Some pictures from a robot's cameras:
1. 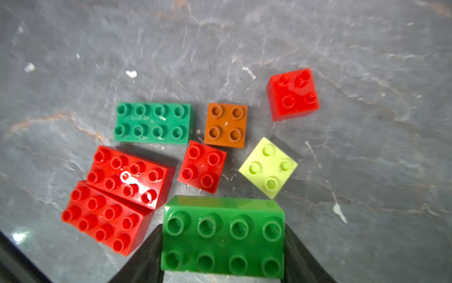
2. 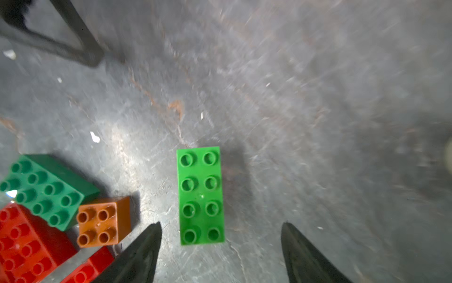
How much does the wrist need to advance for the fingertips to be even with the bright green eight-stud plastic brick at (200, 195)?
2.4 cm
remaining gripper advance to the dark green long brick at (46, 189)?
3.6 cm
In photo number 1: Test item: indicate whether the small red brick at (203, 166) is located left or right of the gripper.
left
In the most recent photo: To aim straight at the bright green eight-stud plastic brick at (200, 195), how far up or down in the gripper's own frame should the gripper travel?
up 0.4 cm
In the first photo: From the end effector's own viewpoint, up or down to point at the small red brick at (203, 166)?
up
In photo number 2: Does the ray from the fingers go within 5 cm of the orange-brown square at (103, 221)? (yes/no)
no
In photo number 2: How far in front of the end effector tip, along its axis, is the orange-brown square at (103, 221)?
2.6 cm
